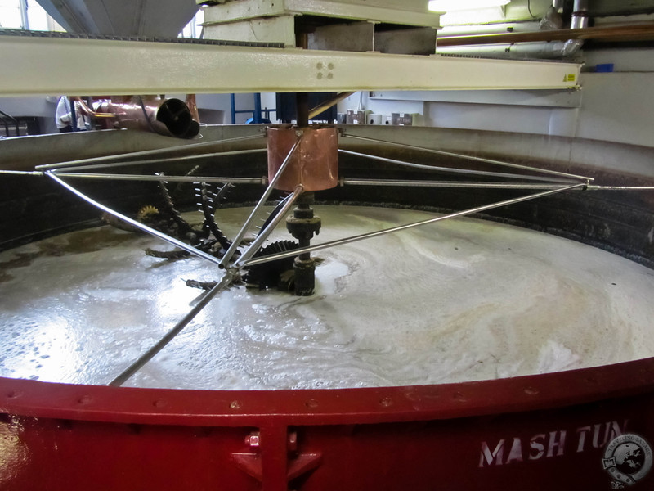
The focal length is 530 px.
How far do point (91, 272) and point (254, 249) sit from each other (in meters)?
1.52

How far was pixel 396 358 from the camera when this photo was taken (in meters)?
2.00

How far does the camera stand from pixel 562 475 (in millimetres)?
910

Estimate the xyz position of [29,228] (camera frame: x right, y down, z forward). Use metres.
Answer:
(-1.87, -0.11, 3.30)

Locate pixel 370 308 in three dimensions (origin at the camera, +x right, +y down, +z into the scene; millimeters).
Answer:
(199, 285, 2398)

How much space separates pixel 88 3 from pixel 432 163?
8.13 ft

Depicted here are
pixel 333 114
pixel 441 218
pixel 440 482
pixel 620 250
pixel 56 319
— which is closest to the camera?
pixel 440 482

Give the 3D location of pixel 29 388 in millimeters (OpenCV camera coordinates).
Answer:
(-477, 229, 845)

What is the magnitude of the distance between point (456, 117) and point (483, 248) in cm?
194

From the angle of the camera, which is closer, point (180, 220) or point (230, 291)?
point (230, 291)

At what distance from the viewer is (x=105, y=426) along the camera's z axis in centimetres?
83

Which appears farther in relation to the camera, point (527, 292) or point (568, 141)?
point (568, 141)

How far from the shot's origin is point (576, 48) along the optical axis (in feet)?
11.9

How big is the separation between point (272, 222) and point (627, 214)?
7.29 feet

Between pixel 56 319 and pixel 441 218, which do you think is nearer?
pixel 441 218

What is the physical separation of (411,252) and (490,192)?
966 millimetres

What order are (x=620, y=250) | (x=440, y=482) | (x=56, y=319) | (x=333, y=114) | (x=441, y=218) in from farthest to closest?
(x=333, y=114) > (x=620, y=250) > (x=56, y=319) > (x=441, y=218) > (x=440, y=482)

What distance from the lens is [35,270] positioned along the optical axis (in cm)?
285

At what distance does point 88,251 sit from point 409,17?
2257 millimetres

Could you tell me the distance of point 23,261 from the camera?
9.76 ft

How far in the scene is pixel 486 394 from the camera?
0.84m

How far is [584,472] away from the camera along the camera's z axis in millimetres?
911

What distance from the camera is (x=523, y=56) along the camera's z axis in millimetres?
4016
